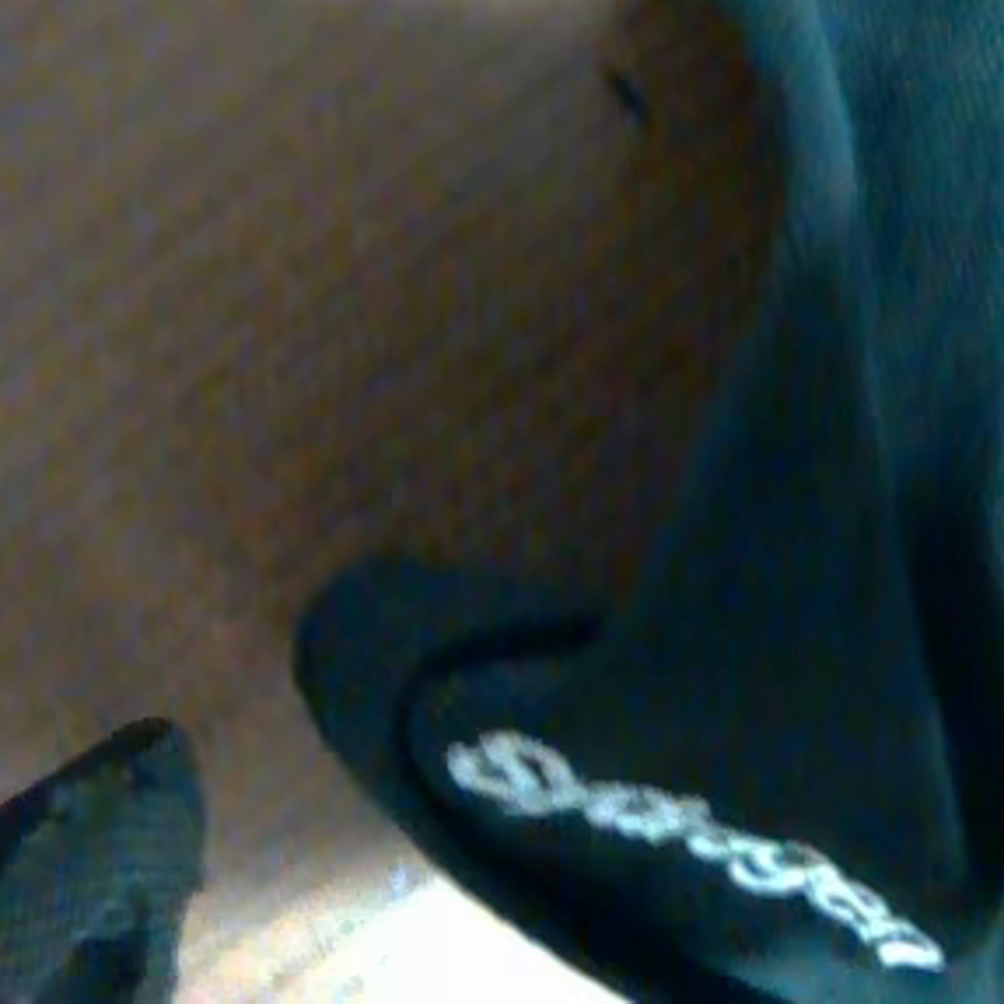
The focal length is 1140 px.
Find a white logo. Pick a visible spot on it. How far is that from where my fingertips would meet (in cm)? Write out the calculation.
Where the fingertips would meet: at (613, 778), depth ≈ 9.5 cm
White logo: at (512, 771), depth ≈ 8.6 cm
Forward = object depth − fingertip depth = 8.6 − 9.5 = -0.9 cm
Right of the fingertips ≈ -0.8 cm
Down from the fingertips ≈ -0.4 cm
Straight-line distance = √(forward² + right² + down²) = √((-0.9)² + (-0.8)² + (-0.4)²) = 1.3 cm
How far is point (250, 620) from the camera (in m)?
0.103
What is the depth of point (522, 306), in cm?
10.4
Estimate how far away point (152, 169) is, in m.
0.097
